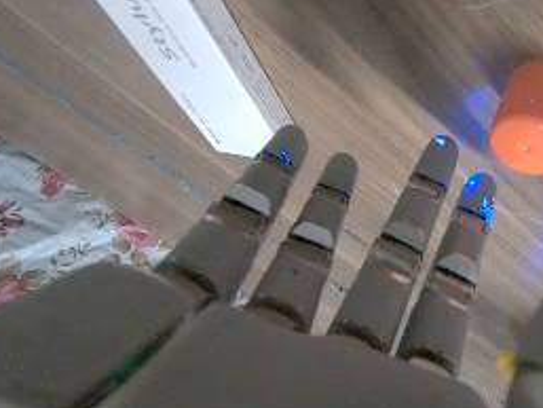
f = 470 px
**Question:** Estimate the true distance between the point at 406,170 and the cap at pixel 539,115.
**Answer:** Approx. 10.4 centimeters.

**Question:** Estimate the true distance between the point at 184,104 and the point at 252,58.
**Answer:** Approx. 5.7 centimeters.

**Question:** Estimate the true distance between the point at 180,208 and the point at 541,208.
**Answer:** Approx. 37.2 centimeters.

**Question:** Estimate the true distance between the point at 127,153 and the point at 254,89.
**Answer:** Approx. 23.9 centimeters.

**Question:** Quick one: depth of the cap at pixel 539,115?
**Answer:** Approx. 12.6 centimeters.

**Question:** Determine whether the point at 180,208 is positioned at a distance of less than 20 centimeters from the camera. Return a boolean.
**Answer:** False

